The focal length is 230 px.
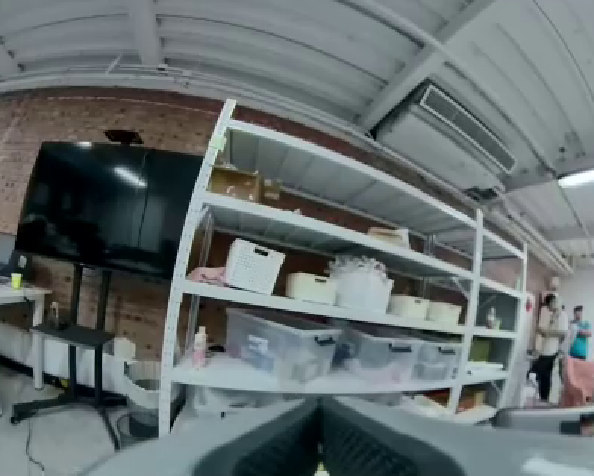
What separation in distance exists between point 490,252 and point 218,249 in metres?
2.611

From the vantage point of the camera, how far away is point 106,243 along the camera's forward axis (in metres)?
1.045

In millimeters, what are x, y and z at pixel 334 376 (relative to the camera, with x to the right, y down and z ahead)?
(213, 796, 1147)

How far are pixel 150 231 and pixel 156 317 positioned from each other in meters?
0.673

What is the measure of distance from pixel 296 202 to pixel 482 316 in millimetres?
2421

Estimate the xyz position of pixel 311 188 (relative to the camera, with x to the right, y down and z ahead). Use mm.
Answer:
(106, -370, 1733)

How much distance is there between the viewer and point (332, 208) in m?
1.885

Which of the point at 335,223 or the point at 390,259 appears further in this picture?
the point at 335,223

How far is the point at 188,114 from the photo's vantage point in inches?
67.35

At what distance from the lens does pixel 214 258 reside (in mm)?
1580

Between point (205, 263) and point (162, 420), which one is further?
point (205, 263)

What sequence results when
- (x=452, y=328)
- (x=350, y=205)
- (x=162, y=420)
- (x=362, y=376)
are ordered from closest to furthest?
(x=162, y=420), (x=362, y=376), (x=452, y=328), (x=350, y=205)

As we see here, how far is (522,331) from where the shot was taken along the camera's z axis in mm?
1679

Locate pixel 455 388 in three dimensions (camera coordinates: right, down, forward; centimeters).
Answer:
(119.5, 107.5, 123.4)

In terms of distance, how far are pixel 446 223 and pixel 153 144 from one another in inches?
92.69

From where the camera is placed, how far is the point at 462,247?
218.3 centimetres

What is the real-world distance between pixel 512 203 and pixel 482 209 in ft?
2.793

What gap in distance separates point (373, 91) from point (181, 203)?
1.784 m

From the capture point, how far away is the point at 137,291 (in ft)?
4.534

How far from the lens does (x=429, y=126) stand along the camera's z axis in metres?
1.650

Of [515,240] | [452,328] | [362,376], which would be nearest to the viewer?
[362,376]

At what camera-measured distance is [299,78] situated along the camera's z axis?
186.4 cm

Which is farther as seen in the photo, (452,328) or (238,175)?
(452,328)
